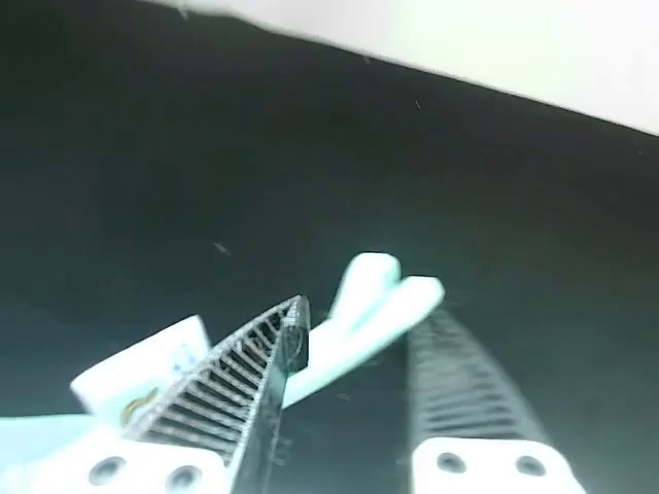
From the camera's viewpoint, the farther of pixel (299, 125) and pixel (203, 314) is pixel (299, 125).
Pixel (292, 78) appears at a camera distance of 438 millimeters.
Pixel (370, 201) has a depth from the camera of 387 millimeters.
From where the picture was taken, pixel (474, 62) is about 440 millimeters away.
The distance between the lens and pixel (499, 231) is 372 millimeters.
